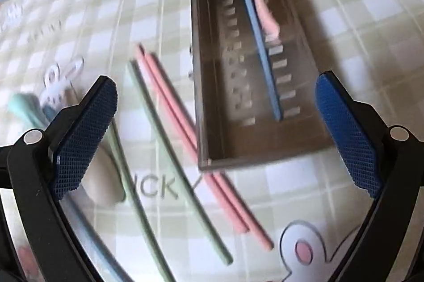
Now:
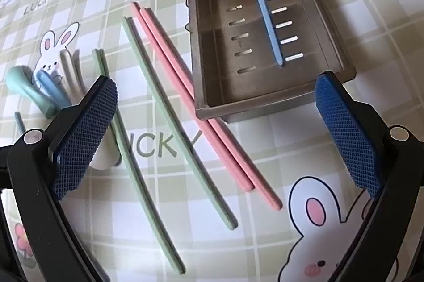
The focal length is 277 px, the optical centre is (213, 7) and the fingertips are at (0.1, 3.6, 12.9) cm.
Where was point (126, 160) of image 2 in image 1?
[130, 198]
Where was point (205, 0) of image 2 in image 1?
[208, 40]
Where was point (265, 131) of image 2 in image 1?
[260, 181]
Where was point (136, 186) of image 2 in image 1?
[139, 221]
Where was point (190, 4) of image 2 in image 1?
[194, 49]
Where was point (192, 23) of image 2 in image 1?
[196, 69]
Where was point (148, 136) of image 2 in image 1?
[151, 178]
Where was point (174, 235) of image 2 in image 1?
[173, 267]
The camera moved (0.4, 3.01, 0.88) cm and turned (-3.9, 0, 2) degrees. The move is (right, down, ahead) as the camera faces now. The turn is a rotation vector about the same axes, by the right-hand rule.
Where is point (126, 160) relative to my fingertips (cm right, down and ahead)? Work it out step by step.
Match in image 1: (130, 198)
Lens distortion: too large to triangulate
Depth by eye ≈ 18.6 cm
Right of the camera ≈ -6.8 cm
Down from the camera ≈ 12.1 cm
Offset = (right, down, depth) - fingertips = (-6.8, 12.1, 18.6) - (0.1, 3.6, 12.9) = (-6.9, 8.5, 5.7) cm
Between the fingers? no
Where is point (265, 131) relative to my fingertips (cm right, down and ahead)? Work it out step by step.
Match in image 1: (260, 181)
Lens distortion: too large to triangulate
Depth by eye ≈ 17.3 cm
Right of the camera ≈ 3.5 cm
Down from the camera ≈ 8.5 cm
Offset = (right, down, depth) - fingertips = (3.5, 8.5, 17.3) - (0.1, 3.6, 12.9) = (3.4, 4.9, 4.4) cm
Between the fingers? no
